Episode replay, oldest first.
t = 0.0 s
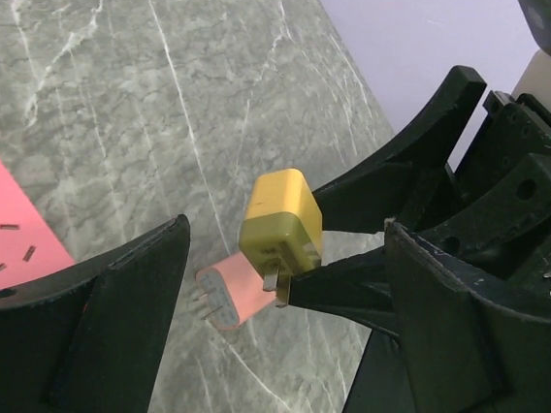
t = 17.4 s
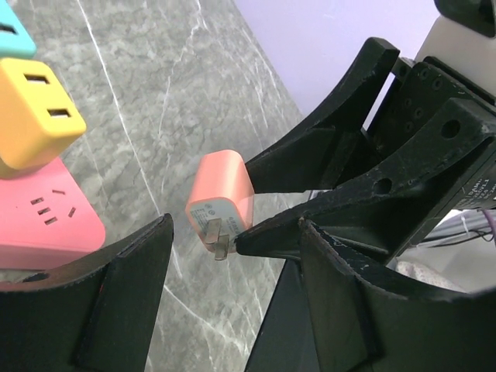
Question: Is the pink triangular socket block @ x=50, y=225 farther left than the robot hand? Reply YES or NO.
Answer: YES

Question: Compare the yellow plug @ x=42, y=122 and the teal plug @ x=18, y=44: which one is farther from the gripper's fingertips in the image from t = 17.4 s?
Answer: teal plug

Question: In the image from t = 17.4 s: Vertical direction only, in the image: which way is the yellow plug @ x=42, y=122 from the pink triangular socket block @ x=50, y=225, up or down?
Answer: up

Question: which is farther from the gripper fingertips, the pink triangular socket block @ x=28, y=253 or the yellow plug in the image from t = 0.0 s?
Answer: pink triangular socket block

